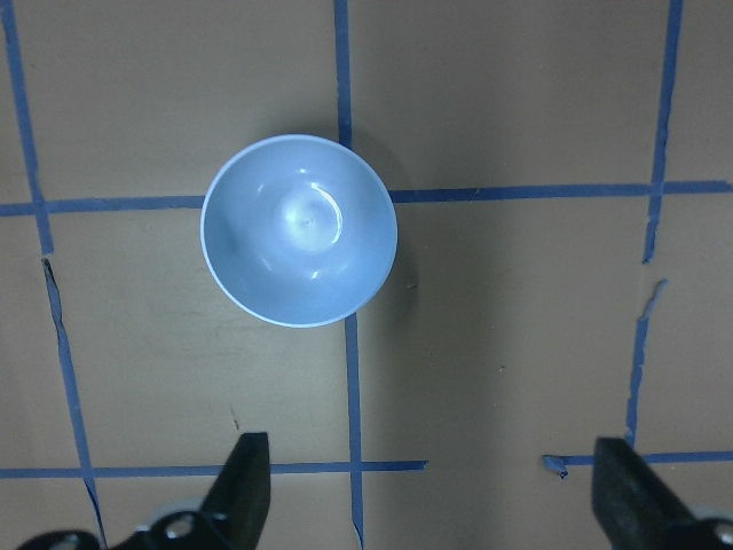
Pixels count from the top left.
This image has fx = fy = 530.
The distance between the camera and the point at column 159, row 387 comes out to 45.7 cm.
Along the camera's viewing axis, the point at column 55, row 59 is 38.8 cm out.
distance from the point at column 20, row 198 to the point at column 159, row 387 is roughly 18.7 cm
